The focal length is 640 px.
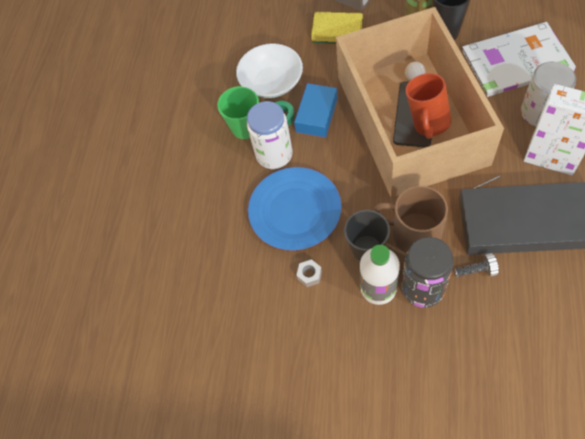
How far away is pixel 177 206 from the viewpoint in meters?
1.222

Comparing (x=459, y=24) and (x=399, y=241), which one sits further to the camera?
(x=459, y=24)

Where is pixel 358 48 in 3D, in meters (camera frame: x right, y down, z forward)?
(0.129, -0.334, 1.245)

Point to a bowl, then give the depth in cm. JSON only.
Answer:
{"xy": [270, 69], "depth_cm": 134.4}

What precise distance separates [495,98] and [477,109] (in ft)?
0.448

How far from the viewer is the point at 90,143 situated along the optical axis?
1310 mm

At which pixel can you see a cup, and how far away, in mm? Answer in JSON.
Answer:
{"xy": [238, 108], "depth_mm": 1275}

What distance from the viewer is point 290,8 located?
4.666 ft

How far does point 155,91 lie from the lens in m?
1.355

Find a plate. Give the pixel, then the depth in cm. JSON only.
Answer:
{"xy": [294, 208], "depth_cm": 118.8}

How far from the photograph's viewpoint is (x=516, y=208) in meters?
1.106

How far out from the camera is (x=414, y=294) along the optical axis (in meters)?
1.037

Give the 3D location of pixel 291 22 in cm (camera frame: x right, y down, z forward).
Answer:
(-0.3, -43.2, 140.4)

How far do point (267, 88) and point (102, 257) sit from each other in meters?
0.473

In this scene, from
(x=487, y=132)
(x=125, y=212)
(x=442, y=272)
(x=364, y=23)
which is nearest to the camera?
(x=442, y=272)

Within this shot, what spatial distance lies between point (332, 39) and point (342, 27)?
1.27 inches

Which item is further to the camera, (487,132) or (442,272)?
(487,132)

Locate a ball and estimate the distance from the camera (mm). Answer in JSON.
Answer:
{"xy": [414, 69], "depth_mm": 1256}

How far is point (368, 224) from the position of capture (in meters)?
1.119

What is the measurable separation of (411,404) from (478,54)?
28.20 inches

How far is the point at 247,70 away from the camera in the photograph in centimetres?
133.1
